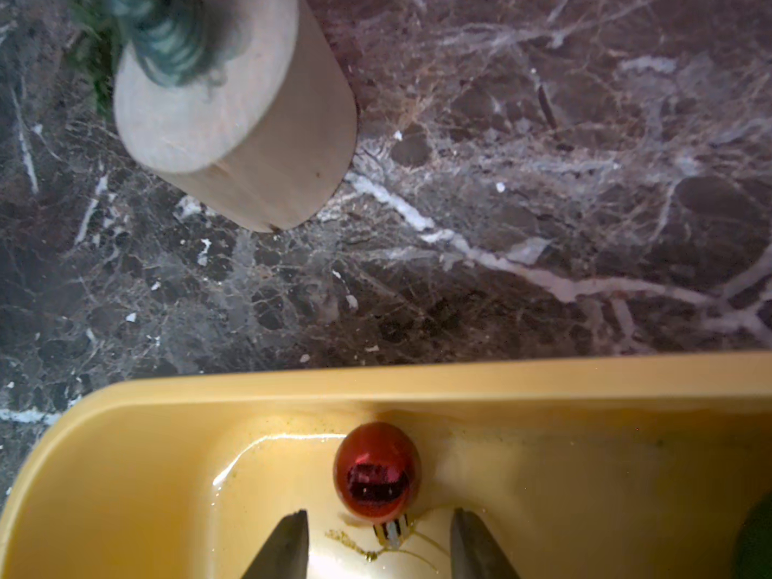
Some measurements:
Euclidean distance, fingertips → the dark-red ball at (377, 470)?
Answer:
about 0.6 inches
